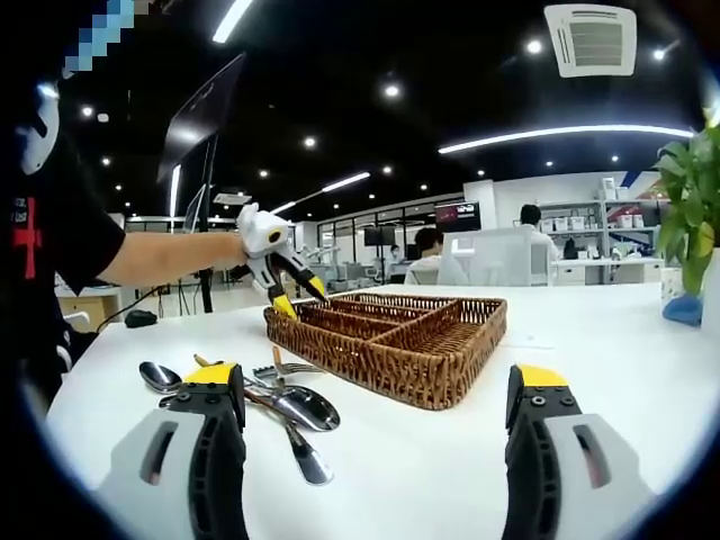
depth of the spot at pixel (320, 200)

Approximately 5.503 m.

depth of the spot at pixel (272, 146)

Approximately 3.439 m.

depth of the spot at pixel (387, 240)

Approximately 4.506 m.

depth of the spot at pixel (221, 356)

Approximately 0.291 m.

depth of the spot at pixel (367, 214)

Approximately 5.853 m.

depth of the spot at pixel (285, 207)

Approximately 5.558 m.

